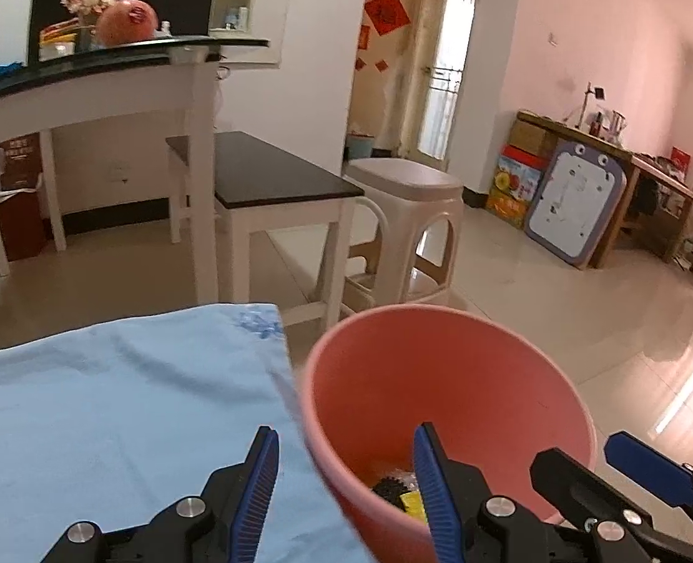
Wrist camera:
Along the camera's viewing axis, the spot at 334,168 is 77.5 inches out.
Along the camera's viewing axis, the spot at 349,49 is 65.2 inches out.
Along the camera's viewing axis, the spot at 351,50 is 65.5 inches out.
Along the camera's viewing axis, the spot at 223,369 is 10.7 inches out.
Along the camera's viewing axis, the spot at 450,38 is 104.8 inches out.
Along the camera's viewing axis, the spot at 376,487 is 12.6 inches out.
